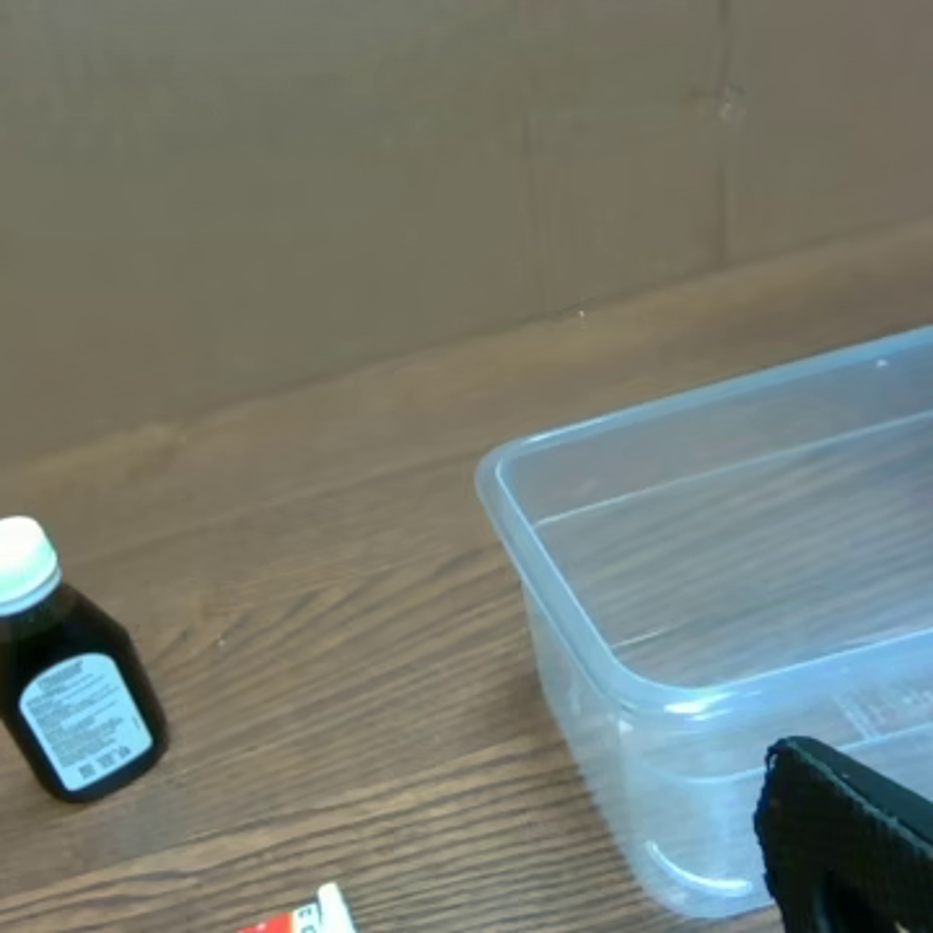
From the fingertips, the distance to the container at x=781, y=581 comes to 0.300 m.
The lateral shift required before the jaws line up with the white cap at x=3, y=555 is 0.116 m to the left.
The remaining forward travel before the fingers are even with the white cap at x=3, y=555 is 0.165 m.
